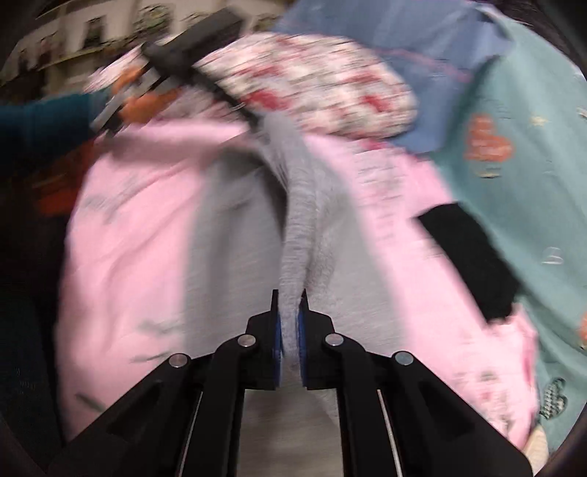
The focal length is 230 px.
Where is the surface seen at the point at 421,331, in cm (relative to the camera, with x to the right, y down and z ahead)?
(18.2, 13.0, 25.6)

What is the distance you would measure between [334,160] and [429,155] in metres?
0.403

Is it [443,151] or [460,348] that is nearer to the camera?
[460,348]

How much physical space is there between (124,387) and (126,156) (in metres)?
0.317

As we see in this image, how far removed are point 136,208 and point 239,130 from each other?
0.266 m

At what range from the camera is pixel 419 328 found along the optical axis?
0.259 m

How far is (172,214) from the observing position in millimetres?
236

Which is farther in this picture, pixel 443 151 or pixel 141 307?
pixel 443 151

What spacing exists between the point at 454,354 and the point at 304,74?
0.629 meters

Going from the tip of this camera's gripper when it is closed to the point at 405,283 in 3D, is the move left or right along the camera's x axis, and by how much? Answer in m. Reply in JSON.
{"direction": "right", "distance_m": 0.170}

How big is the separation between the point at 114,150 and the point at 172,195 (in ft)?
0.548

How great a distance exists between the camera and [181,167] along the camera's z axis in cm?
28.9

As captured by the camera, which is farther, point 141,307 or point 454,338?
point 454,338

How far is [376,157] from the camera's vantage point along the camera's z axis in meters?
0.493

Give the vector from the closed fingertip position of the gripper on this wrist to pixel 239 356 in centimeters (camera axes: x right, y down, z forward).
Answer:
(-1.8, 0.2, -6.3)

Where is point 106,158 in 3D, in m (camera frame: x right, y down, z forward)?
(-0.293, -0.128, 0.249)

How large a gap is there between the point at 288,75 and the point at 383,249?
16.42 inches

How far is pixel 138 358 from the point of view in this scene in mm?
135

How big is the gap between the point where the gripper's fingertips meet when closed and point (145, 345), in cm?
13.5

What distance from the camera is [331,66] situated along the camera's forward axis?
0.460 m

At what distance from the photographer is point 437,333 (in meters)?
0.260

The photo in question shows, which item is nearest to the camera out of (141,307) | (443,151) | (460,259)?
(141,307)

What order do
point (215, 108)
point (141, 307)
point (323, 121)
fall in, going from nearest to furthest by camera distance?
point (141, 307) < point (215, 108) < point (323, 121)

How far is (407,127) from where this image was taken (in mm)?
529

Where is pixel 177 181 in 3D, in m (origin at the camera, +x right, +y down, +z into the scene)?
(-0.155, -0.078, 0.271)

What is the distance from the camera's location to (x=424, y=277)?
0.314m

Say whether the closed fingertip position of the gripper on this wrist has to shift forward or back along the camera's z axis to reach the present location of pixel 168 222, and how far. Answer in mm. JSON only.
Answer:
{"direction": "forward", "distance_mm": 98}
